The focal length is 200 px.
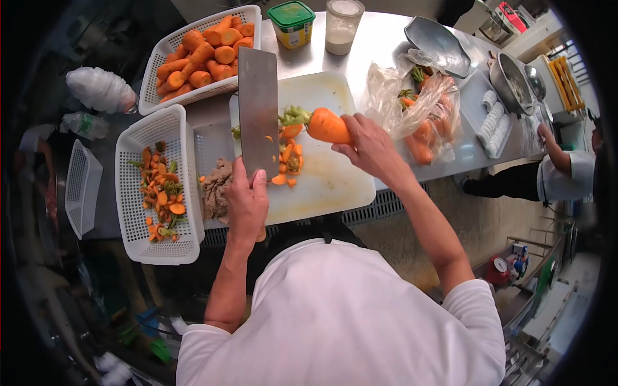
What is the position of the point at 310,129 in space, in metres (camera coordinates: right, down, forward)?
(0.004, -0.112, 0.342)

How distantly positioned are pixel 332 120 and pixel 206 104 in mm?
462

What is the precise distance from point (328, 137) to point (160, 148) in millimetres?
571

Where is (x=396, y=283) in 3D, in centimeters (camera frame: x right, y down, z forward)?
(15.1, 15.5, 29.0)

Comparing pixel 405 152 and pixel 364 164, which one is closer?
pixel 364 164

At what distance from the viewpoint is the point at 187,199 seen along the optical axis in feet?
1.379

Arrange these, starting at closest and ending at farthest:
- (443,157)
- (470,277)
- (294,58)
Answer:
(470,277), (443,157), (294,58)

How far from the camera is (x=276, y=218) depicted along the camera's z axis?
19.45 inches

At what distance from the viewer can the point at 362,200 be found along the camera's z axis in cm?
49.7

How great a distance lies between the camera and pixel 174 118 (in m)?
0.460

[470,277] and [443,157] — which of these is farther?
[443,157]

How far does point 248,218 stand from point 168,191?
38.2 cm

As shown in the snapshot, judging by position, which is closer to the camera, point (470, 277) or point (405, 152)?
point (470, 277)

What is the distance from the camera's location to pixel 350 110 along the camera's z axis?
494mm

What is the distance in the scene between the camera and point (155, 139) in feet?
1.742

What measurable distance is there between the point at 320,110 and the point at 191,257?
45.9 cm

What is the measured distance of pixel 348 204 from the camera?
1.630 ft

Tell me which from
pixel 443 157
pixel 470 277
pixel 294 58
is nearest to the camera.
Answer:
pixel 470 277

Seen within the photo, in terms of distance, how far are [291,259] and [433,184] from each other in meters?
1.519

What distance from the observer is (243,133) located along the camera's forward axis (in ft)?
0.894

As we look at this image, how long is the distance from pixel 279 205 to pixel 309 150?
0.520 feet

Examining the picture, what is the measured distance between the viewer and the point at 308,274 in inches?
12.33

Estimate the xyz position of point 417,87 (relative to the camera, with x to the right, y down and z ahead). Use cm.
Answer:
(36.7, -35.6, 52.6)
